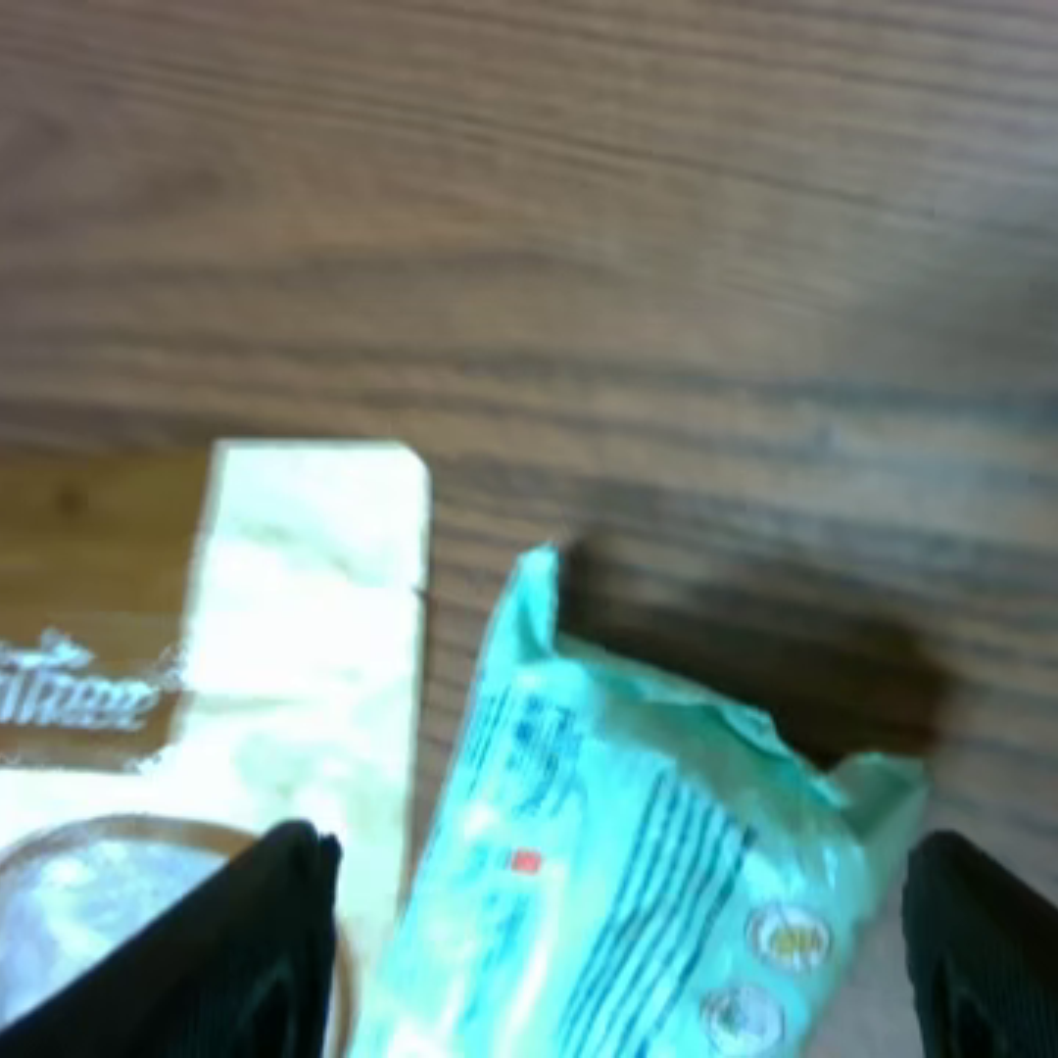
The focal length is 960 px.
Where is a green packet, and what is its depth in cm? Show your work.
Position in the image: (656, 871)
Edge pixels: (443, 796), (860, 931)
Size in the image = √((860 - 443)² + (931 - 796)²) = 438 px
True size ≈ 7.0 cm
Depth = focal length · true size / size in the image = 960 · 7.0 / 438 = 15.3 cm
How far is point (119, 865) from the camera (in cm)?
17.8
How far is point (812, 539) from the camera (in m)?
0.159
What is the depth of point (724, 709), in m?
0.142
